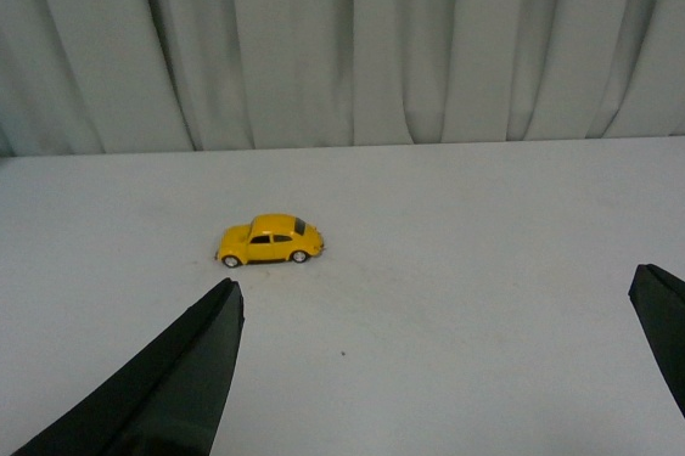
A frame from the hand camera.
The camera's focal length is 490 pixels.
How far are the fingers' ends from the toy car seen at (270, 238)? Round it. Write numbers in words.

thirty-eight centimetres

